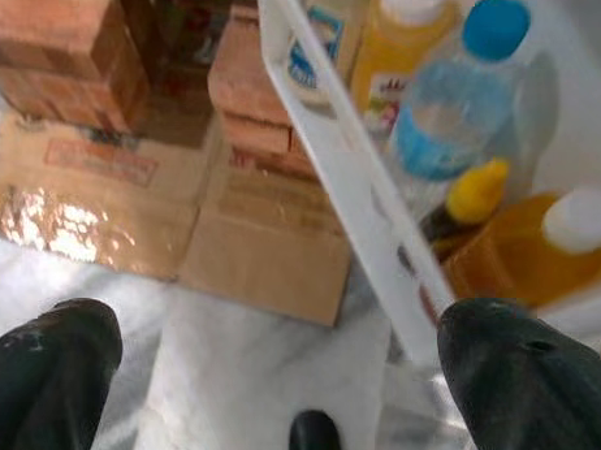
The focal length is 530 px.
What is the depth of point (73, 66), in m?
0.68
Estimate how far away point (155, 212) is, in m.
0.80
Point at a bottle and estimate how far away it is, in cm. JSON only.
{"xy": [409, 17], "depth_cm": 32.2}
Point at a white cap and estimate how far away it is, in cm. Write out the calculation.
Position in the image: (586, 220)
Edges: (571, 191), (594, 248)
Apparent size = sqrt((594 - 571)^2 + (248 - 191)^2) = 61 px
Physical size ≈ 3.0 cm
Distance = focal length * physical size / apparent size = 530 * 3.0 / 61 = 26.1 cm
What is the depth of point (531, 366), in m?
0.07
